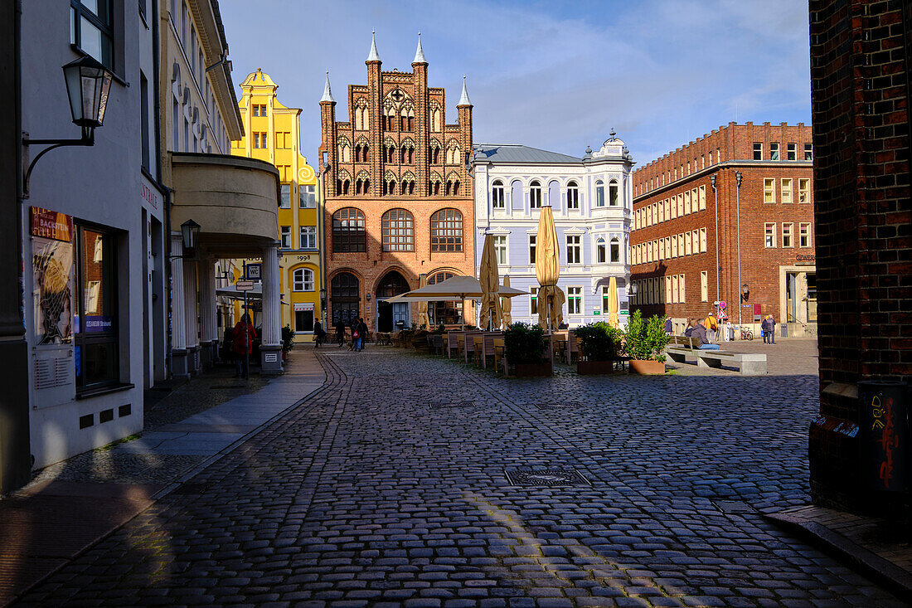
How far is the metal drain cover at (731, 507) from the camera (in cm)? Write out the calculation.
Opposite edges: (712, 501), (756, 511)
True size ≈ 35.6 cm
Apparent size = √((756 − 712)² + (511 − 501)²) = 45 px
Focal length ≈ 770 px
Depth = focal length × true size ÷ apparent size = 770 × 35.6 ÷ 45 = 609.2 cm
